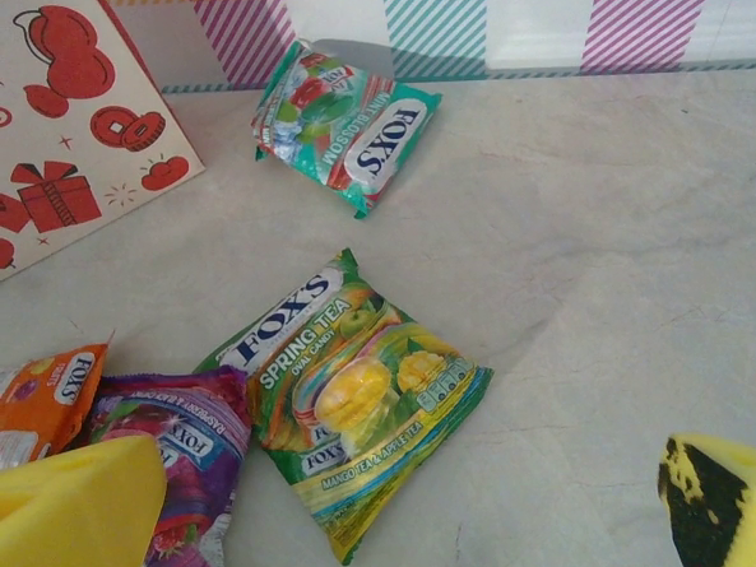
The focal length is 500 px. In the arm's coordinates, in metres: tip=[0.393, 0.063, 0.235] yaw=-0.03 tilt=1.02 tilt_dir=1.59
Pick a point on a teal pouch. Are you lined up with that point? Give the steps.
Teal pouch: pixel (346, 126)
Where the gripper would land if lowered straight down: (444, 544)
Error right in the image ~ -0.063 m
Error up in the image ~ 0.294 m
Image right, in the arm's axes = (cos(yaw), sin(yaw)) = (cos(-0.03), sin(-0.03)) = (1.000, -0.030)
Image up, in the arm's axes = (-sin(yaw), cos(yaw)) = (0.030, 1.000)
Move = error right * image right + error up * image up = -0.063 * (1.000, -0.030) + 0.294 * (0.030, 1.000) = (-0.054, 0.296) m
New position = tip + move = (0.393, 0.063) + (-0.054, 0.296) = (0.339, 0.359) m
Length of the move = sqrt((-0.054)**2 + 0.296**2) = 0.301 m
Lined up (within 0.02 m)? 0.301 >= 0.02, so no
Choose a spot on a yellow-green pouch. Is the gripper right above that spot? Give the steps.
Yellow-green pouch: pixel (349, 405)
Where the gripper would land if lowered straight down: (444, 544)
Error right in the image ~ -0.051 m
Error up in the image ~ 0.070 m
Image right, in the arm's axes = (cos(yaw), sin(yaw)) = (cos(-0.03), sin(-0.03)) = (1.000, -0.030)
Image up, in the arm's axes = (-sin(yaw), cos(yaw)) = (0.030, 1.000)
Move = error right * image right + error up * image up = -0.051 * (1.000, -0.030) + 0.070 * (0.030, 1.000) = (-0.049, 0.072) m
New position = tip + move = (0.393, 0.063) + (-0.049, 0.072) = (0.344, 0.135) m
Length of the move = sqrt((-0.049)**2 + 0.072**2) = 0.087 m
Lined up (within 0.02 m)? 0.087 >= 0.02, so no
